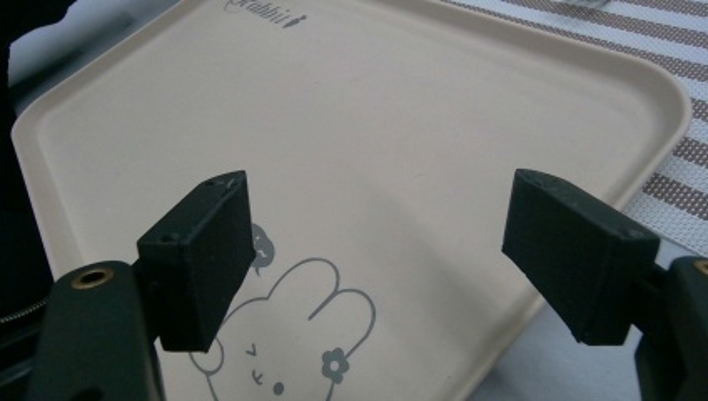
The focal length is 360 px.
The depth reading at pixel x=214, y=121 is 24.0 centimetres.
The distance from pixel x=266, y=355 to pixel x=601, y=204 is 12.8 centimetres.
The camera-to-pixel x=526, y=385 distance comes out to 11.9 centimetres.
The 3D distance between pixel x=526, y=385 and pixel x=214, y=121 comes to 22.3 centimetres.
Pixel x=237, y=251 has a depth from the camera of 9.2 centimetres.
